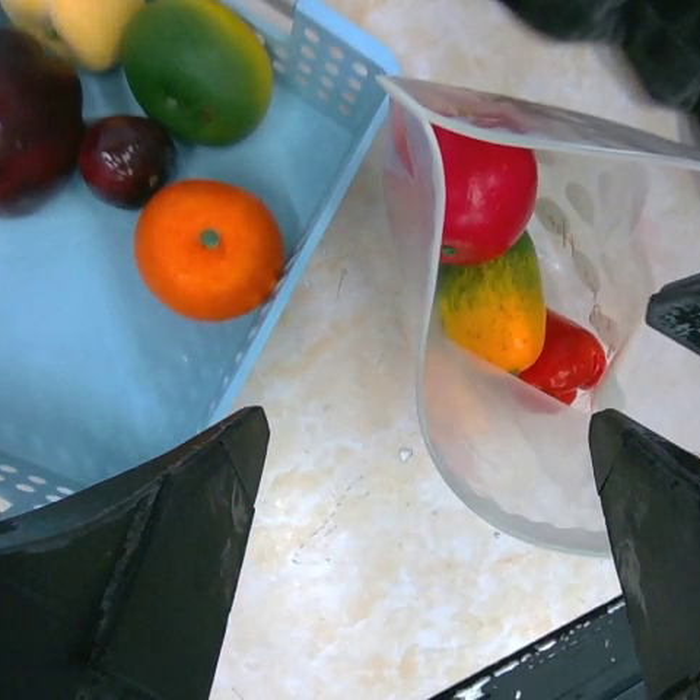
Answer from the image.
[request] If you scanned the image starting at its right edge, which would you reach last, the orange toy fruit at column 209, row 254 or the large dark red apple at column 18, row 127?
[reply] the large dark red apple
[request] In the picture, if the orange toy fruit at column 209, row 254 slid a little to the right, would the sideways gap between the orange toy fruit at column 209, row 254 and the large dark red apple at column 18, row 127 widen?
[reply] yes
